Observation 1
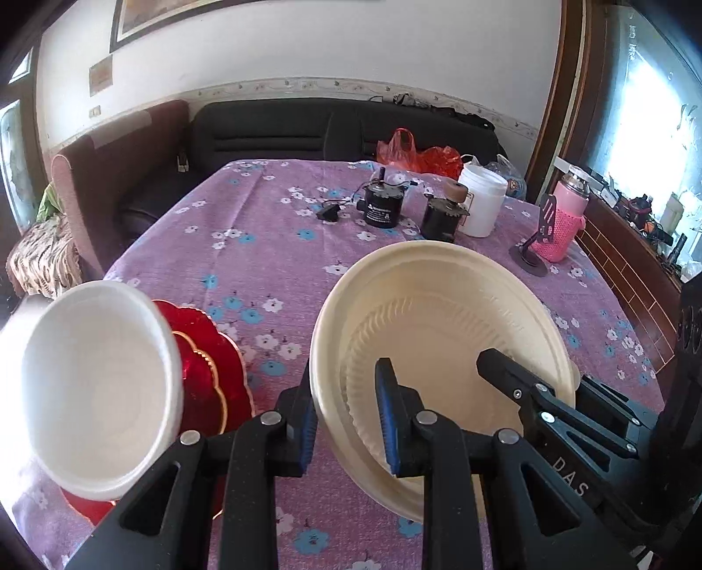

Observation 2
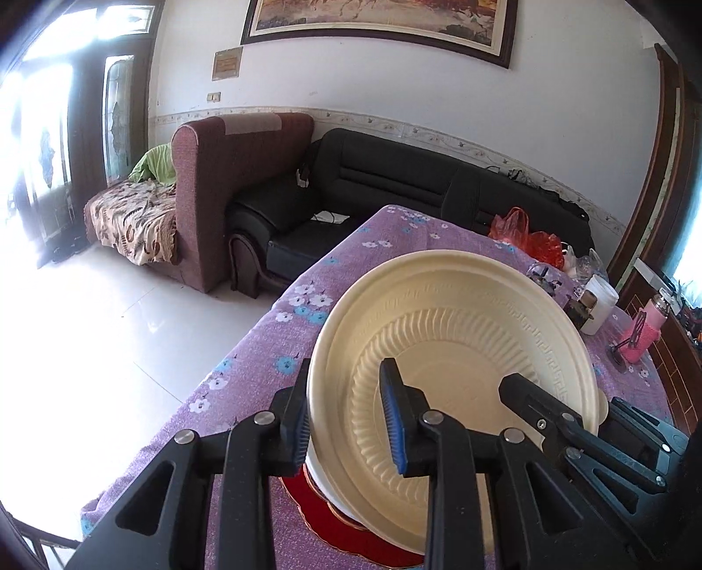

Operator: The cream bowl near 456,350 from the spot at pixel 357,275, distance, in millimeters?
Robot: 264 millimetres
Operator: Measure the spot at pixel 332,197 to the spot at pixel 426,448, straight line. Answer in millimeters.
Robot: 1540 millimetres
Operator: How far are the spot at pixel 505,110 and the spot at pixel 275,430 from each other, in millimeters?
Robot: 1863 millimetres
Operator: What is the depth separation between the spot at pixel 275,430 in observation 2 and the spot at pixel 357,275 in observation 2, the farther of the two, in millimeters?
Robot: 328 millimetres
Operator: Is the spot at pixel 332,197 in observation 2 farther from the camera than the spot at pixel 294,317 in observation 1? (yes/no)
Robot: yes
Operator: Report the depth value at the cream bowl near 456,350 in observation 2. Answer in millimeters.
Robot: 150 millimetres
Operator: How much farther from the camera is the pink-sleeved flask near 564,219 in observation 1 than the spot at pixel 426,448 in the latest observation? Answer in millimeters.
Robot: 282 millimetres
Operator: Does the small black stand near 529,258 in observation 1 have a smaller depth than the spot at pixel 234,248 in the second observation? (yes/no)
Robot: yes
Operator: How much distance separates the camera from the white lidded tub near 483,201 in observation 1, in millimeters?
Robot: 378 millimetres
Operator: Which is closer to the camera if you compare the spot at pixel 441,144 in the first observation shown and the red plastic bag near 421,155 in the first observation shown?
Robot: the red plastic bag near 421,155 in the first observation shown
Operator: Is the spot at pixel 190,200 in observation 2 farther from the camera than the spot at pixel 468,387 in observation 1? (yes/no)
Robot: yes
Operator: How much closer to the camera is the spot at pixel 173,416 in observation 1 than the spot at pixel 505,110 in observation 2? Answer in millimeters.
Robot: 1035 millimetres
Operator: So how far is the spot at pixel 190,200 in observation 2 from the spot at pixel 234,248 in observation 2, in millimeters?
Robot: 371 millimetres
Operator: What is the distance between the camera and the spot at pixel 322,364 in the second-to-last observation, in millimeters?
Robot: 103 millimetres
